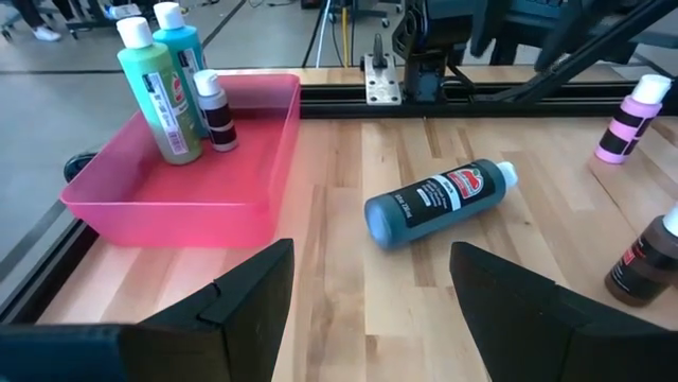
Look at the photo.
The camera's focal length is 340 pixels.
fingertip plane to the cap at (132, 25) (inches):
10.7
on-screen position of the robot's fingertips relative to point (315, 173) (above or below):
below
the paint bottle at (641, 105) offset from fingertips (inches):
right 12.2, up 0.8, forward 11.0
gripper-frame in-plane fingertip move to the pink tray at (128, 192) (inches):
left 9.8, down 2.8
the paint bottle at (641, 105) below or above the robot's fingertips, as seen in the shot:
above
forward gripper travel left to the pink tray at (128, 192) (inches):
10.2
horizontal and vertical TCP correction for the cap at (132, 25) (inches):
left 8.5, up 3.8
